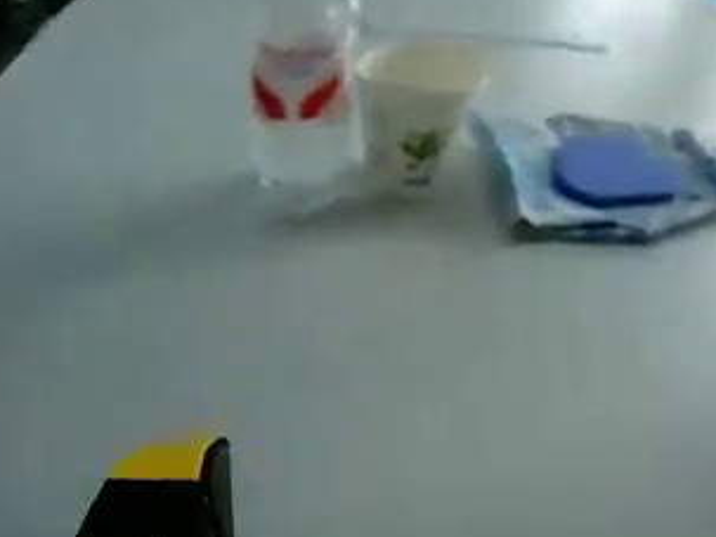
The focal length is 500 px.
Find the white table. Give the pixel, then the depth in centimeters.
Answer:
[407,356], 23.3 centimeters

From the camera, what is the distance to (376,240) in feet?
0.932

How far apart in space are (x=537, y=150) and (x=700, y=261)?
13.9 centimetres

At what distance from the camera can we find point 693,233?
0.958 ft

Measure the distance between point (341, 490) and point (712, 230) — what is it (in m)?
0.304

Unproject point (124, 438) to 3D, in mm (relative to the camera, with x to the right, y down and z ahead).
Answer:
(-109, 75, 200)

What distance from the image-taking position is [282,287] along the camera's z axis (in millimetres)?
260

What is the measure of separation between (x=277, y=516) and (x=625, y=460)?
0.492ft

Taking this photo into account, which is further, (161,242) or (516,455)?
(161,242)

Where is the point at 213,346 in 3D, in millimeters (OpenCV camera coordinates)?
(-71, 37, 234)

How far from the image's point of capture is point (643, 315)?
0.804 feet

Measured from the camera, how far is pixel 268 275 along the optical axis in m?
0.264

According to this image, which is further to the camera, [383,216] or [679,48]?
[679,48]

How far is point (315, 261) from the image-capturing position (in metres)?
0.272

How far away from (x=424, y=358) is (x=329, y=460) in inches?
2.63

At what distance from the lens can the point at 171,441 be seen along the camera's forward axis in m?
0.201

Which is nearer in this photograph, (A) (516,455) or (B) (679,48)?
(A) (516,455)

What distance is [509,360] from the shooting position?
0.229 m
